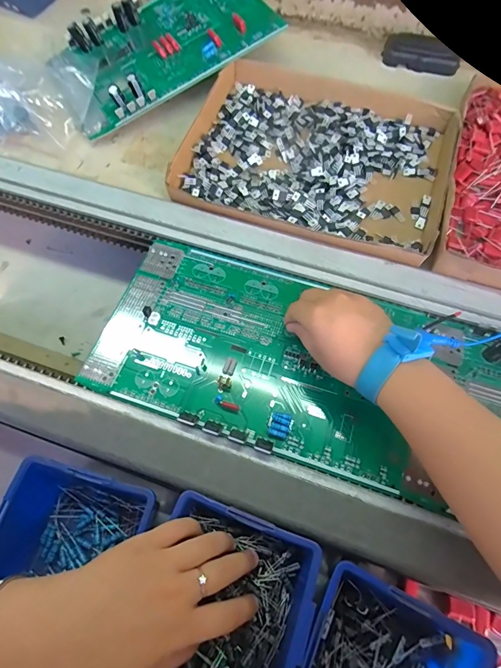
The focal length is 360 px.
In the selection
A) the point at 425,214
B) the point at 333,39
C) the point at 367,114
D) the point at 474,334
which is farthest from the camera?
the point at 333,39

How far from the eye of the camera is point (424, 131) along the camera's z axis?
47.9 cm

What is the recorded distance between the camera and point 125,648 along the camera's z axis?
0.707 ft

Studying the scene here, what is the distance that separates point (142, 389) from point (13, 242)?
0.41 metres

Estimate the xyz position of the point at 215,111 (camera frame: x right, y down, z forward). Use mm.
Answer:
(-47, -300, 489)

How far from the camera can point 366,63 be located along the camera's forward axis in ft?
1.77

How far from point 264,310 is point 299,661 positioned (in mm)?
282

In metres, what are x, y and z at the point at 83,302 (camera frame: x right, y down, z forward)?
(-0.237, -0.044, 0.514)

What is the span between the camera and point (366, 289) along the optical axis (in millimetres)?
386

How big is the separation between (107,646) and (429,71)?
0.73 metres

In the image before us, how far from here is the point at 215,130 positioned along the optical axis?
48.1 centimetres

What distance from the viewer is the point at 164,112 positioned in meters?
0.50

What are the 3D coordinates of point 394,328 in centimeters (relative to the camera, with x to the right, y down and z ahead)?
(10.4, -0.4, 26.2)

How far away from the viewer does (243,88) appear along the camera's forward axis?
503 mm

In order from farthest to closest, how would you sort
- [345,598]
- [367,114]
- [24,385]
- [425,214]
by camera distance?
1. [367,114]
2. [425,214]
3. [24,385]
4. [345,598]

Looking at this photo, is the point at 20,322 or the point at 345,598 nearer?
the point at 345,598

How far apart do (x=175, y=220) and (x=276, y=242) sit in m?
0.12

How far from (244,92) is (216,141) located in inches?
3.61

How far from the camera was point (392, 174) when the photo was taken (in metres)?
0.45

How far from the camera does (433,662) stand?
0.28m

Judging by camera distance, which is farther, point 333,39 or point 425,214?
point 333,39

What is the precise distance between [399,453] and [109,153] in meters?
0.50

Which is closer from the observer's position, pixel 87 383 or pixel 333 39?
pixel 87 383
